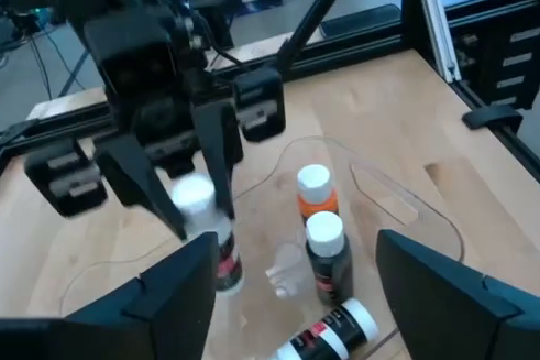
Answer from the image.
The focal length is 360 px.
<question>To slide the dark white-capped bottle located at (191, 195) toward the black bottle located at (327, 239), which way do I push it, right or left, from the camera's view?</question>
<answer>right</answer>
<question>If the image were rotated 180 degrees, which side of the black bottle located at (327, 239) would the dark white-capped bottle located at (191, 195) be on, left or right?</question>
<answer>right</answer>
